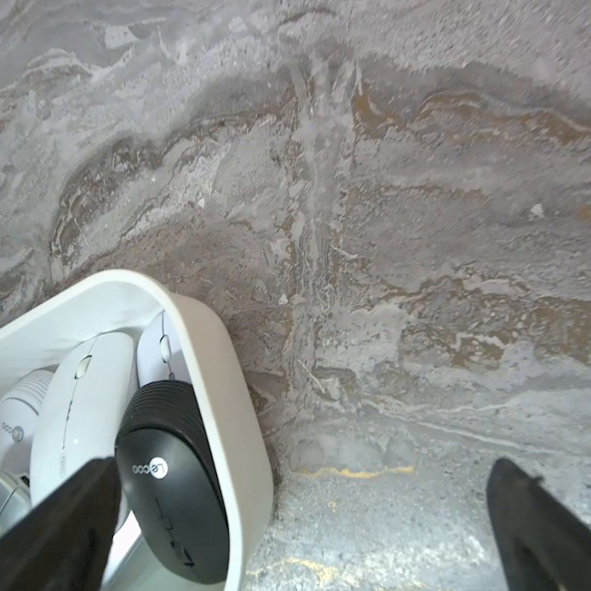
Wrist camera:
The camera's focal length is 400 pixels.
Do you need to move left to be aligned with the black mouse at (162, 453)? (Y/N)
Answer:
Y
What is the current distance between the fingertips and the white mouse at (92, 389)?
Answer:
18.3 centimetres
How far ahead along the tool axis is the black mouse at (162, 453) from the TCP?
Answer:
6.4 centimetres
